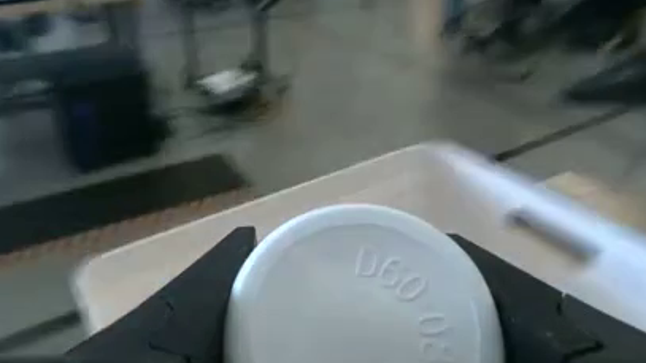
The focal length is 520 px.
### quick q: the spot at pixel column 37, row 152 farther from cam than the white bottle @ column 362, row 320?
yes

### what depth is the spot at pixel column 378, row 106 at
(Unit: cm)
327.8 cm

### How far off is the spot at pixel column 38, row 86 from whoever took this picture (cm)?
267.2 cm

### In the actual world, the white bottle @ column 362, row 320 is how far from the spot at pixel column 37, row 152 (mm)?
2988 mm

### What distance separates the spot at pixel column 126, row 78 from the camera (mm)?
2528 mm

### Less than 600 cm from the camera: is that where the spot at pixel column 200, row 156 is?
yes

